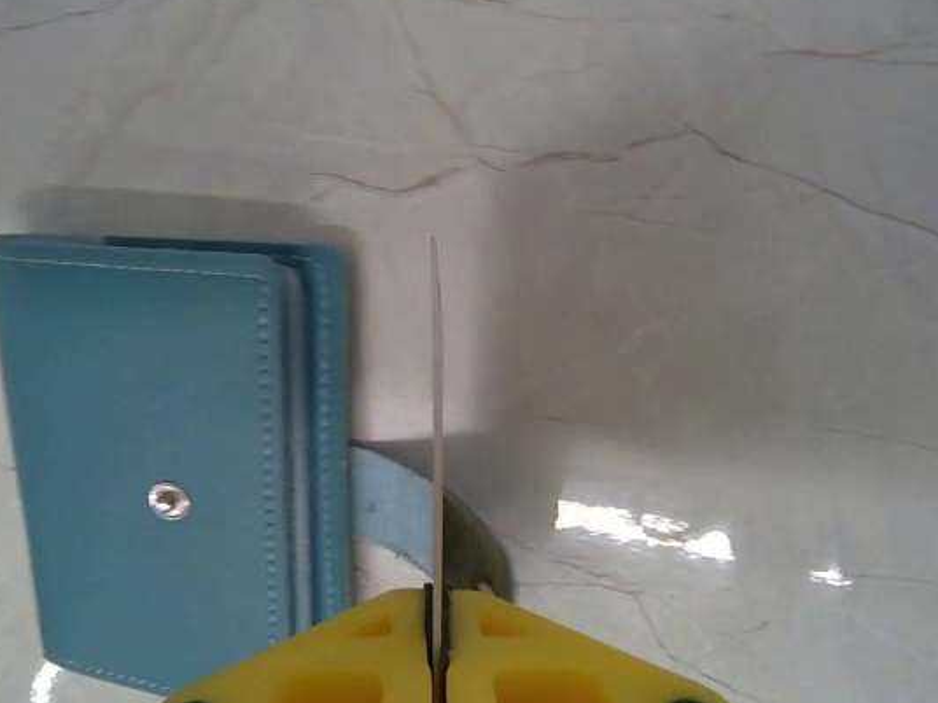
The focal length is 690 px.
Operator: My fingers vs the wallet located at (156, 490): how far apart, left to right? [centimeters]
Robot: Approximately 5.9 centimeters to the left.
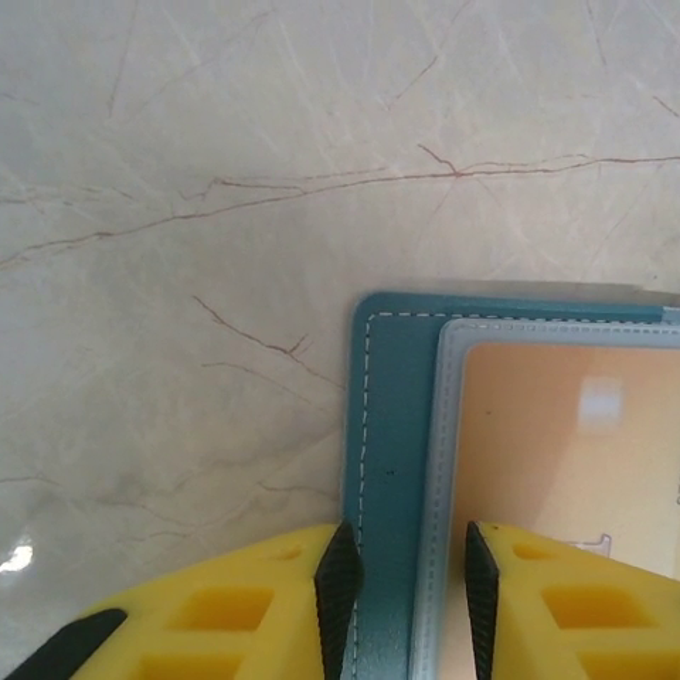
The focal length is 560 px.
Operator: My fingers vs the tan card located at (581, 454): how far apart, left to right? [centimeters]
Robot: Approximately 3.1 centimeters to the right.
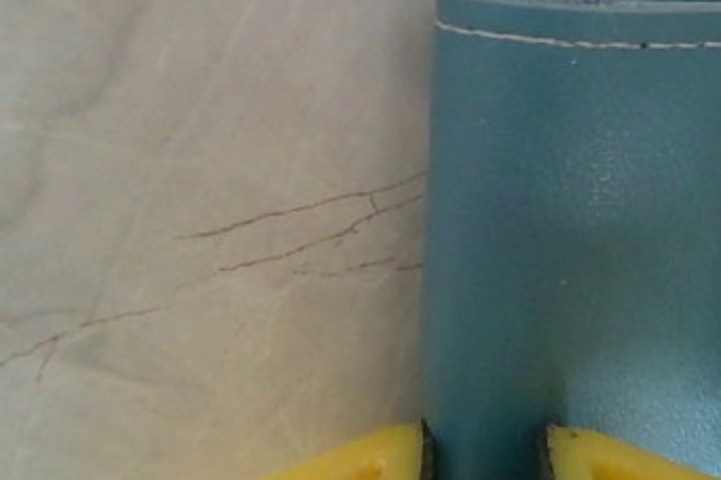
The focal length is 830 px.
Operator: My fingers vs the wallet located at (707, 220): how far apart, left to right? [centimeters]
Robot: Approximately 2.2 centimeters to the right.
